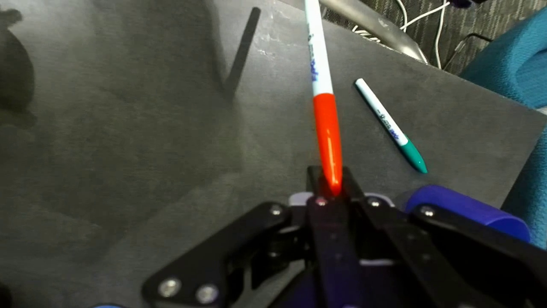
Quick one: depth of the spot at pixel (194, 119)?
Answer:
29.1cm
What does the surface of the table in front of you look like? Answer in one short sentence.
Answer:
It has a mottled, smudgy look with patches of lighter and darker tone.
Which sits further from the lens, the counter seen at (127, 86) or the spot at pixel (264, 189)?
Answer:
the spot at pixel (264, 189)
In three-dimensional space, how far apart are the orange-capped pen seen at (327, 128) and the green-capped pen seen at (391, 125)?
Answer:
20.5cm
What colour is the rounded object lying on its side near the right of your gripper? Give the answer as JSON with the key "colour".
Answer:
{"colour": "purple-blue"}
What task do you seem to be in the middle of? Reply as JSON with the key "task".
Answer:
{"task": "picking up and moving a pen"}
